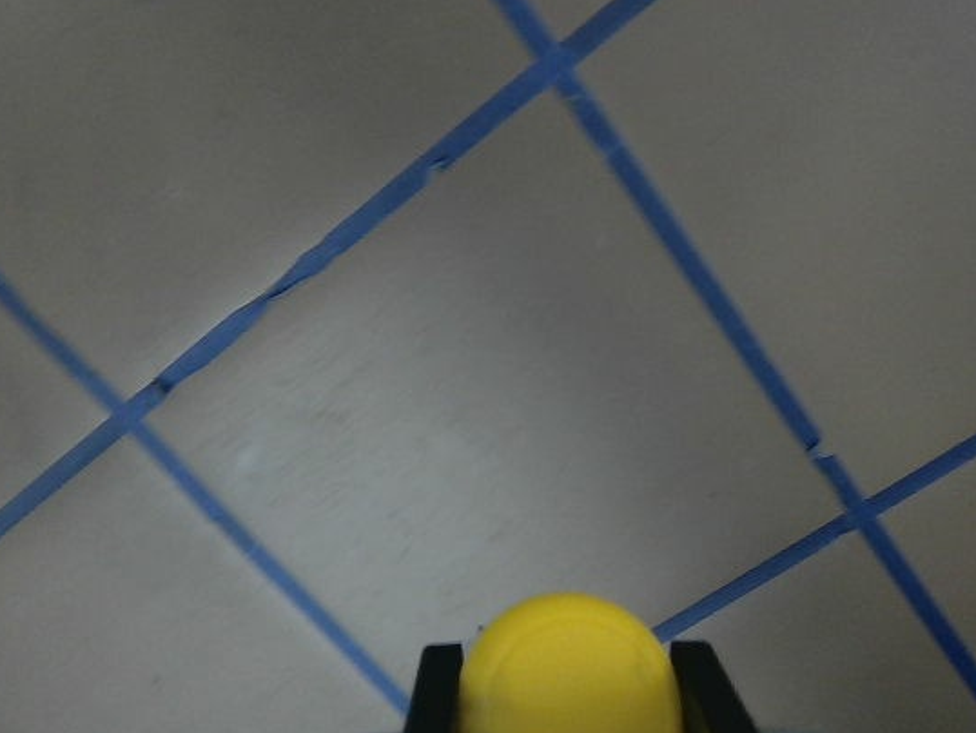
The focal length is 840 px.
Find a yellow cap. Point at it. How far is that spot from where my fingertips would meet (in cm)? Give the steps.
Where the fingertips would meet: pixel (564, 693), depth ≈ 16.0 cm
Yellow cap: pixel (568, 703), depth ≈ 13.7 cm
Ahead = object depth − fingertip depth = 13.7 − 16.0 = -2.3 cm
Right of the fingertips ≈ -0.1 cm
Down from the fingertips ≈ -0.7 cm
Straight-line distance = √(ahead² + right² + down²) = √((-2.3)² + (-0.1)² + (-0.7)²) = 2.4 cm
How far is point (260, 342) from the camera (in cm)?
36.8
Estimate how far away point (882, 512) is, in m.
0.39
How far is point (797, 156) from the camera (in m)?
0.33
